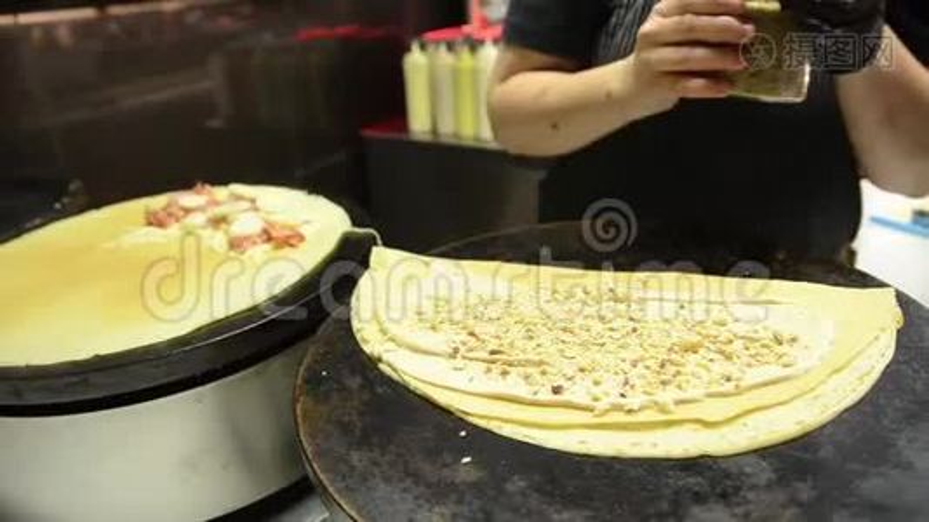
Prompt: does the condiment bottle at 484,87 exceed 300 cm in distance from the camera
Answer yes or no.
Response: No.

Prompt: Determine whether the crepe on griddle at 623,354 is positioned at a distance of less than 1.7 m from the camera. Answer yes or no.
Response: Yes.

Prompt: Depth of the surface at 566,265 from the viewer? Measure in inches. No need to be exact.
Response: Its depth is about 49 in.

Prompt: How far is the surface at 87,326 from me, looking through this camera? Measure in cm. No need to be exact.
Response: The depth is 113 cm.

